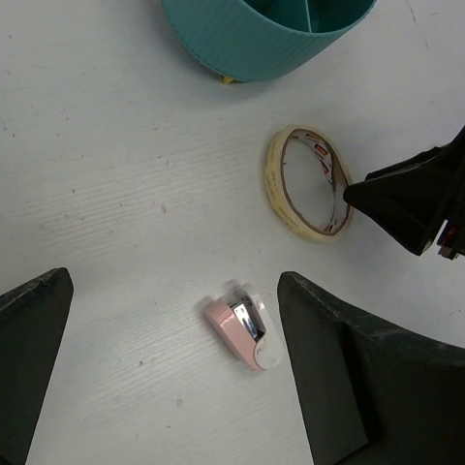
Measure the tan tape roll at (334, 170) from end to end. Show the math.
Real span ≈ 9.8 cm
Endpoints: (306, 126), (310, 240)
Span in the image = sqrt((310 - 306)^2 + (240 - 126)^2) = 114 px
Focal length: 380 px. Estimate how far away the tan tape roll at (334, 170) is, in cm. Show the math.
Depth = focal length * real span / span in the image = 380 * 9.8 / 114 = 32.7 cm
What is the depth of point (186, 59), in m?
0.313
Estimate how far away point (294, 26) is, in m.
0.249
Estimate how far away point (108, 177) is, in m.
0.287
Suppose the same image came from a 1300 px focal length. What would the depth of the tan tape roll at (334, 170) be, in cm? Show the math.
Depth = focal length * real span / span in the image = 1300 * 9.8 / 114 = 111.8 cm
